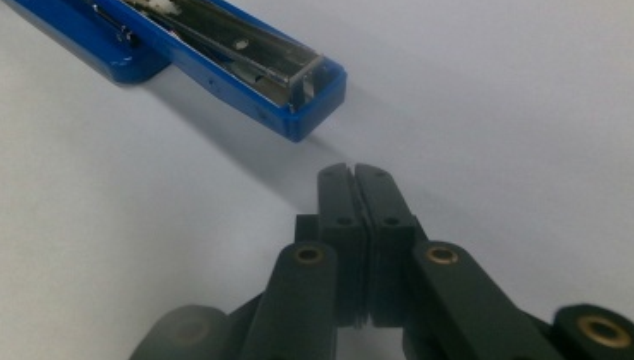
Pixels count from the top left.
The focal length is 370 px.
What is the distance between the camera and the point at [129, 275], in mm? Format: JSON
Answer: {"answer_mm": 112}
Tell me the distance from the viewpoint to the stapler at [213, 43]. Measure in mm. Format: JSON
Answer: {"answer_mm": 112}
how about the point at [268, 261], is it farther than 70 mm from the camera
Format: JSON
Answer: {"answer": true}
